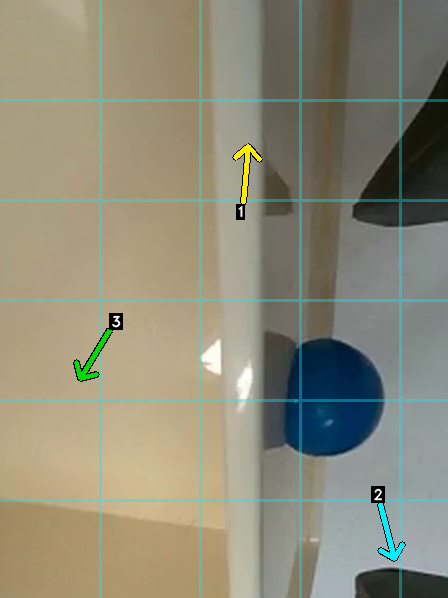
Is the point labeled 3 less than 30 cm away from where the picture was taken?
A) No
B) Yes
B
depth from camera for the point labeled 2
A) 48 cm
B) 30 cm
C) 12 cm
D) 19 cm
B
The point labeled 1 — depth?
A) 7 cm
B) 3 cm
A
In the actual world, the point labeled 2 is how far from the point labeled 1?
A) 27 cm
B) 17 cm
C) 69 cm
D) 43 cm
A
